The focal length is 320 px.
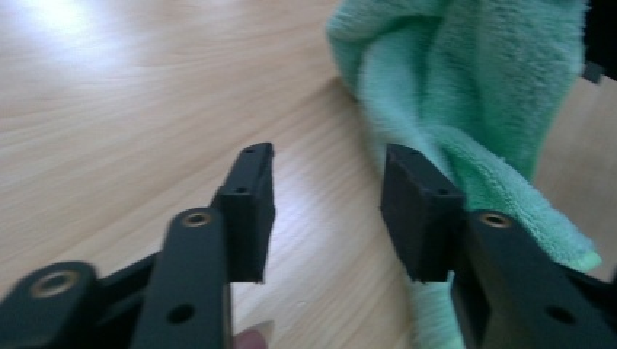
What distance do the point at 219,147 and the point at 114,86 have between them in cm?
8.8

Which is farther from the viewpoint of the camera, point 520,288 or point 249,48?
point 249,48

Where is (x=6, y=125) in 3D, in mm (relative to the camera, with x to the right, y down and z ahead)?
(-174, -28, 181)

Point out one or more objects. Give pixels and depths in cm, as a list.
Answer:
- towel (467,95): 19.6 cm

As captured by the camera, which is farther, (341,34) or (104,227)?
(341,34)

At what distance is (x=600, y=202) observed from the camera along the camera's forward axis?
23.4 centimetres

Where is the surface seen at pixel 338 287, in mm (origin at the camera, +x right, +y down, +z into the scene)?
(15, 58, 163)

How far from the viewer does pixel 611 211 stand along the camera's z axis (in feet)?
0.755

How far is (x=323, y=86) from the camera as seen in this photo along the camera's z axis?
0.255 m

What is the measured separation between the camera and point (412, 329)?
0.158 meters

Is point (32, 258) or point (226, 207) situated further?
point (32, 258)

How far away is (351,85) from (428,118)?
69mm

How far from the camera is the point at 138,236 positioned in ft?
0.522

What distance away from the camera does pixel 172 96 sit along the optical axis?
0.218 metres

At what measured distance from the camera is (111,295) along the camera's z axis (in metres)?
0.065

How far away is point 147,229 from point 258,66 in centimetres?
15.5

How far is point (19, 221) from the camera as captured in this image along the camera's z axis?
0.152 metres

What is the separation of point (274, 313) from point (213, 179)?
3.26 inches
